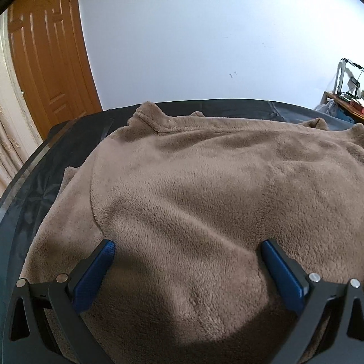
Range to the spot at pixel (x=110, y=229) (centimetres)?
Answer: 10.0 cm
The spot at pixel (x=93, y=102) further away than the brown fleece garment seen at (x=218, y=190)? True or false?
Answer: true
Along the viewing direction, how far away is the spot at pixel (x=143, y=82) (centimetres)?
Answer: 137.7 cm
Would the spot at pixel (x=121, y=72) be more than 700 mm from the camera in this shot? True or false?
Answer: true
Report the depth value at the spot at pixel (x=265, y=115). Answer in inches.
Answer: 11.1 in
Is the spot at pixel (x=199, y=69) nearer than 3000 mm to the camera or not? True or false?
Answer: true
